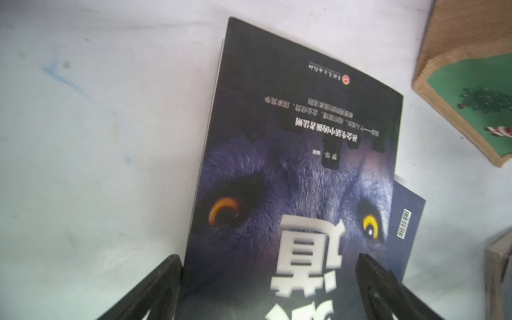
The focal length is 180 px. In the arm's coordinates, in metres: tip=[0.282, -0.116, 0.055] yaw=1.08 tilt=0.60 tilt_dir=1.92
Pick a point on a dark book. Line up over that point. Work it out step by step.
Dark book: at (292, 207)
Going straight down, the gripper lands at: (264, 261)
Offset right in the image ~ 0.017 m
Offset up in the image ~ 0.025 m
Image right, in the arm's axes = (cos(yaw), sin(yaw)) = (cos(1.08), sin(1.08)) = (0.471, 0.882)
Image up, in the arm's axes = (-sin(yaw), cos(yaw)) = (-0.882, 0.471)
Move = offset right * image right + offset up * image up = 0.017 * (0.471, 0.882) + 0.025 * (-0.882, 0.471) = (-0.014, 0.027) m
New position = tip + move = (0.282, -0.116) + (-0.014, 0.027) = (0.268, -0.089) m
Length of the move = sqrt((-0.014)**2 + 0.027**2) = 0.030 m
Lined up already (within 0.02 m)? 0.030 >= 0.02, so no
